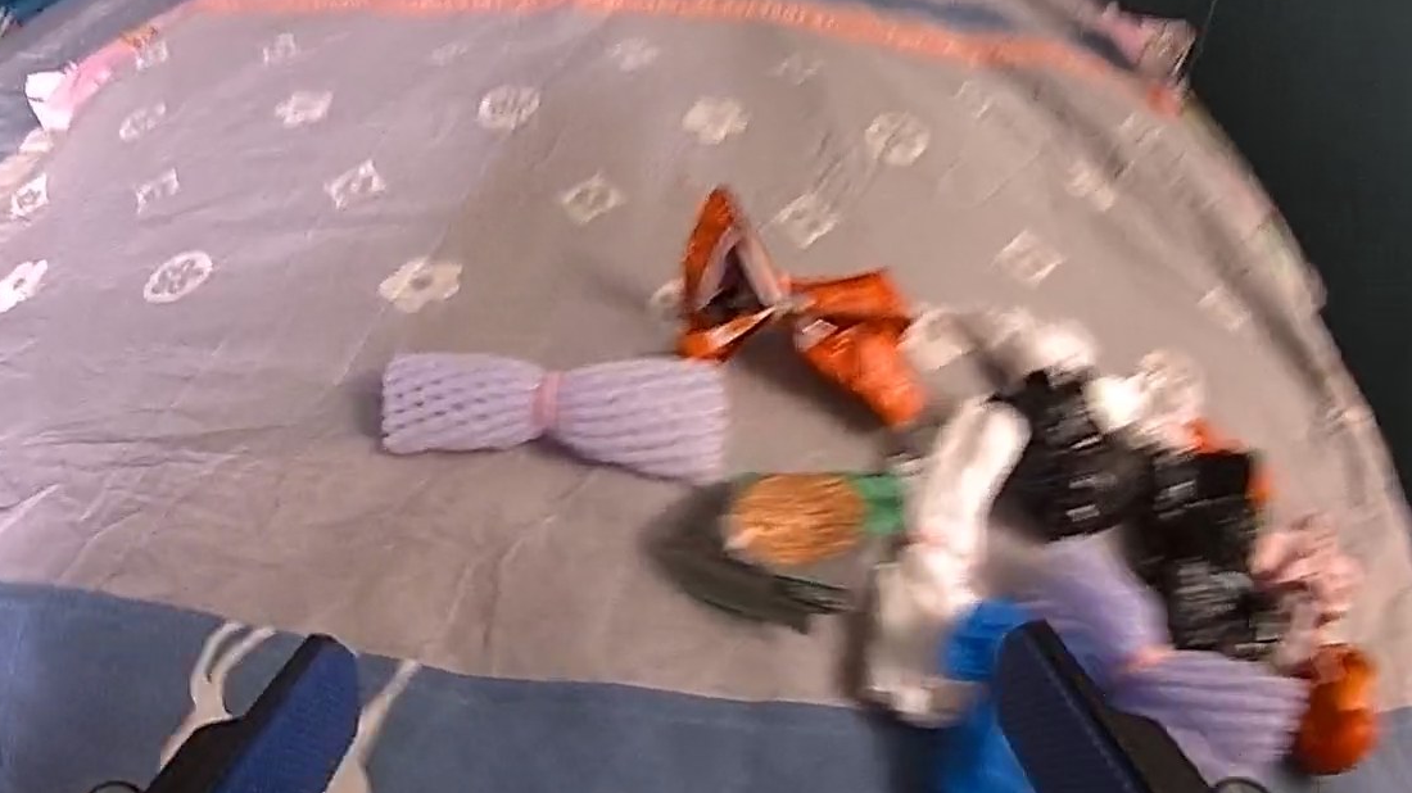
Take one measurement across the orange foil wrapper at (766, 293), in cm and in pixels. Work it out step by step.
True size ≈ 11.2 cm
Endpoints: (683, 265), (900, 339)
Apparent size = √((900 − 683)² + (339 − 265)²) = 229 px
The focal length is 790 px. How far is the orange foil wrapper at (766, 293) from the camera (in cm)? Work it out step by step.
Depth = focal length × true size ÷ apparent size = 790 × 11.2 ÷ 229 = 38.6 cm
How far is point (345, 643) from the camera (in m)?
0.271
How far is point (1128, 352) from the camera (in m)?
0.423
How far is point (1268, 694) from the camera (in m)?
0.214
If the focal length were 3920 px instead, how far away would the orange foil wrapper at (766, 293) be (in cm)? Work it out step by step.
Depth = focal length × true size ÷ apparent size = 3920 × 11.2 ÷ 229 = 191.7 cm
